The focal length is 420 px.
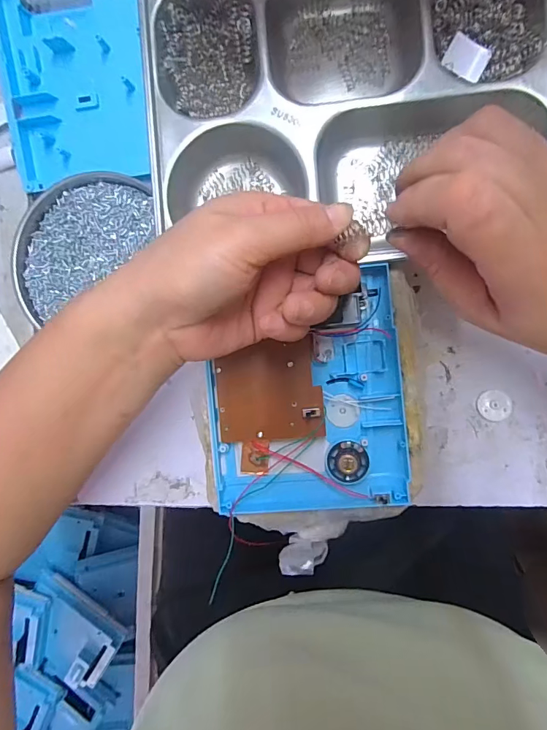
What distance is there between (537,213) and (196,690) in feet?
0.948

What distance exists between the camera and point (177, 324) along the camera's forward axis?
0.199m

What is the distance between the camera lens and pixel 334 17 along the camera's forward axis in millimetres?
304

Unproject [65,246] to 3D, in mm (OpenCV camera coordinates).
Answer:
(-167, -96, 336)

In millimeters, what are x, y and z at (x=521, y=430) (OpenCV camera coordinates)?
(187, 49, 316)

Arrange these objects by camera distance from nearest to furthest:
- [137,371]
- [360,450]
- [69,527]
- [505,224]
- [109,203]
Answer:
[505,224] → [137,371] → [360,450] → [109,203] → [69,527]

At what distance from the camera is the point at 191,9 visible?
0.295 meters

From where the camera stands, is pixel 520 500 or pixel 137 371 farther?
pixel 520 500

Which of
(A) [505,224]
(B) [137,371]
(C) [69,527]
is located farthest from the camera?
(C) [69,527]

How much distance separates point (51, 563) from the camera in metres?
0.689

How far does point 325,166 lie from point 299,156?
0.023m

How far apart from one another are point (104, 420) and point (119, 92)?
10.24 inches

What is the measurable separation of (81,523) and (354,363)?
60.2 cm

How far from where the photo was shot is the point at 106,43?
1.013ft

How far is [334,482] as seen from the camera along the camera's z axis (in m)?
0.298

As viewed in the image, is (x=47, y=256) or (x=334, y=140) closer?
(x=334, y=140)

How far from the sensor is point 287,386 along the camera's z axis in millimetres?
294

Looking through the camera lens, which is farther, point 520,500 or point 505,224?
point 520,500

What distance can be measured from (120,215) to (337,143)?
0.570 ft

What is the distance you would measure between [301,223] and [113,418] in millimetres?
141

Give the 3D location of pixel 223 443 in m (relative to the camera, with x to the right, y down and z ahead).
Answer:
(-0.035, 0.055, 0.302)

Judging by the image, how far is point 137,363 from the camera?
0.211 meters

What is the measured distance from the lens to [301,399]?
29.3 cm
